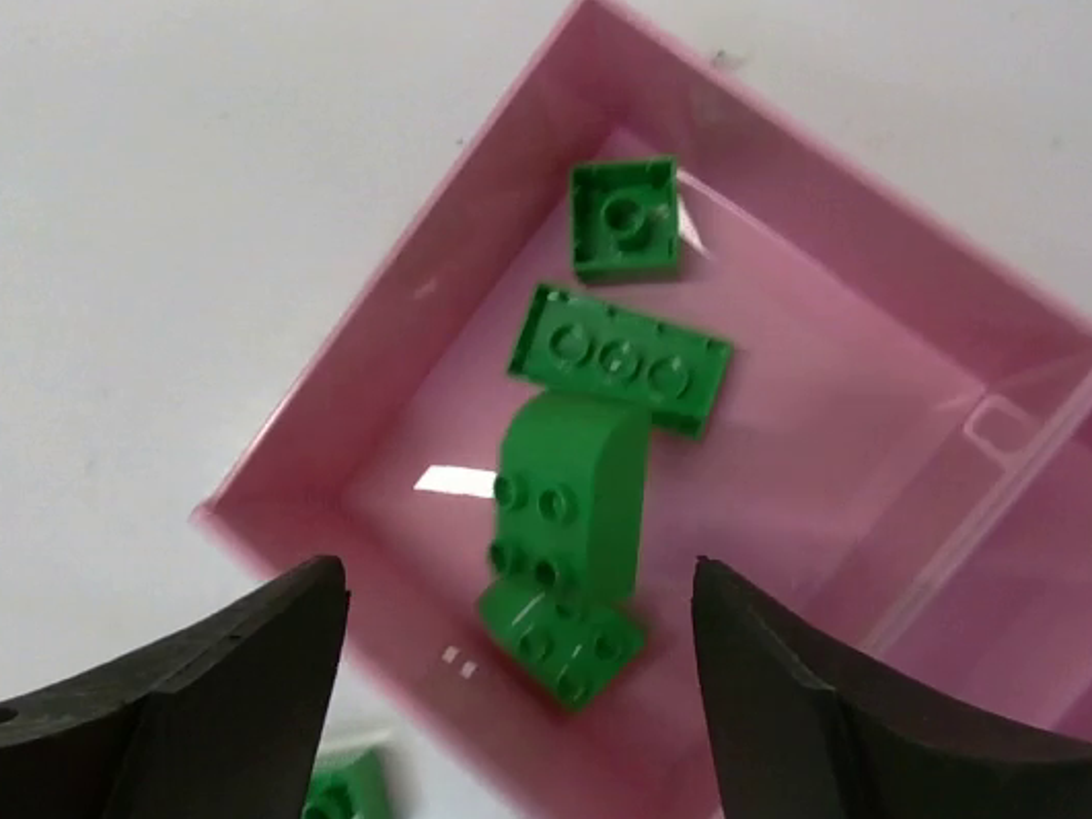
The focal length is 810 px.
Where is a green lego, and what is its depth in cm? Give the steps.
Pixel: (591, 346)
Edges: (522, 325), (716, 392)
Size in the image = sqrt((716 - 522)^2 + (392 - 325)^2) = 205 px
Actual size ≈ 6.4 cm
Depth = focal length * actual size / size in the image = 810 * 6.4 / 205 = 25.3 cm
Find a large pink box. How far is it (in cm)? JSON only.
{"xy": [936, 461], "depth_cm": 23.8}
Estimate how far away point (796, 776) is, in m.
0.085
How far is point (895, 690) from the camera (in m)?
0.085
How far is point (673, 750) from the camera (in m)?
0.253
